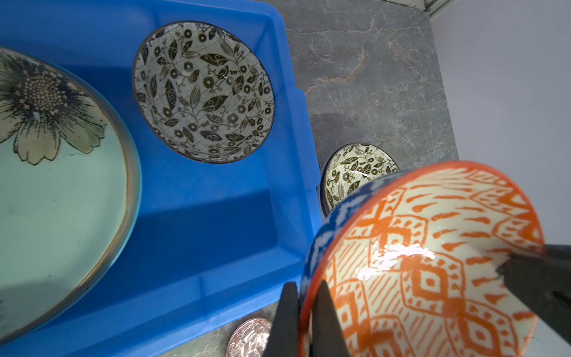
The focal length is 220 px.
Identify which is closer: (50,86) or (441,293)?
(441,293)

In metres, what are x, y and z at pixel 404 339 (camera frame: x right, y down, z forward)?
(0.068, 0.086, 0.128)

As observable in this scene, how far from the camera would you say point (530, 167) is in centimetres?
37.9

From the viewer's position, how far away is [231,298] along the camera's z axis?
18.5 centimetres

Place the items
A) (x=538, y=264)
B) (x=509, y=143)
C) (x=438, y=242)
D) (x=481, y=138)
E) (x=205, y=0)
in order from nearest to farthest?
(x=538, y=264) → (x=438, y=242) → (x=205, y=0) → (x=509, y=143) → (x=481, y=138)

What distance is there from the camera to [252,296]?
7.14 inches

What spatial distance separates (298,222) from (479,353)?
0.15 meters

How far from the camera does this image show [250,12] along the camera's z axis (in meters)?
0.20

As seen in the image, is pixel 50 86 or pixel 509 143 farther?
pixel 509 143

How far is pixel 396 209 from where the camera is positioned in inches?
4.72

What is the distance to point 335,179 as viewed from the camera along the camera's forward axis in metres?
0.30

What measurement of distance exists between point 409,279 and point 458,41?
535 millimetres

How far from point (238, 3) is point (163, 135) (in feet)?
0.41

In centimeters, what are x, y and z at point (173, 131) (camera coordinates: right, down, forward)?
(-10.2, -4.1, 21.4)

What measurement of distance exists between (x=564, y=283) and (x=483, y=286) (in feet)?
0.11

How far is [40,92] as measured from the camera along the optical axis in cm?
18.7

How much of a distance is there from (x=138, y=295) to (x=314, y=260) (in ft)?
0.75

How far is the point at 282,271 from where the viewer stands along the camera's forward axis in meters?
0.21

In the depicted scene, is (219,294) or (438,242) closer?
(438,242)

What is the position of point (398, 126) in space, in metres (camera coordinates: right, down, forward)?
(0.208, -0.089, 0.397)

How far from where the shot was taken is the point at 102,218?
19.2 centimetres

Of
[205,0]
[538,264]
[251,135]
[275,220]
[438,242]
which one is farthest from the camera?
[275,220]

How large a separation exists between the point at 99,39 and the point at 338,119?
0.29 meters
